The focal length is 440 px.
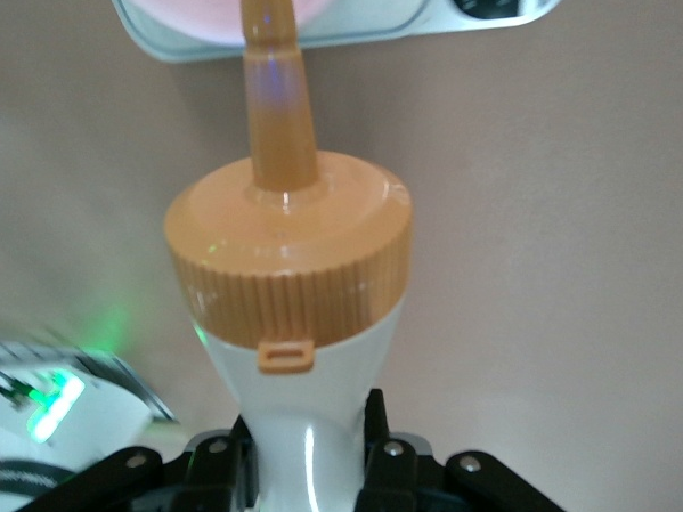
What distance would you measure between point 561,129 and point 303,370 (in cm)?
22.7

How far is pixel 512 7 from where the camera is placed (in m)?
0.189

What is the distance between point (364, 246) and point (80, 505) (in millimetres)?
83

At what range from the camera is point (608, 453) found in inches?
20.59

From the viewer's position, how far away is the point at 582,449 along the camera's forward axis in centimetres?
52.9

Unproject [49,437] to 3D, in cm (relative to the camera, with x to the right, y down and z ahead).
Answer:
(-34.8, 21.6, 52.7)

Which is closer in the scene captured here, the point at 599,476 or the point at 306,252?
the point at 306,252

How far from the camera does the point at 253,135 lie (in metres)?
0.089

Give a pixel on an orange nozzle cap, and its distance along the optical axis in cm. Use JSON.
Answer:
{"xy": [289, 276], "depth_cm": 8.0}

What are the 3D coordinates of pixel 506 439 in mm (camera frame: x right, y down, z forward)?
(203, 226, 538)

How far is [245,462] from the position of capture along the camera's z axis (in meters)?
0.124

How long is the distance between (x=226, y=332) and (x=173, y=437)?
0.744 meters

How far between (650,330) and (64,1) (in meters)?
0.465

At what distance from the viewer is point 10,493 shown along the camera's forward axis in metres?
0.497

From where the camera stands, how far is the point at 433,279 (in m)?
0.353

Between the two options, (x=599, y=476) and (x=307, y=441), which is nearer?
(x=307, y=441)

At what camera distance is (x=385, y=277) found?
0.286 ft
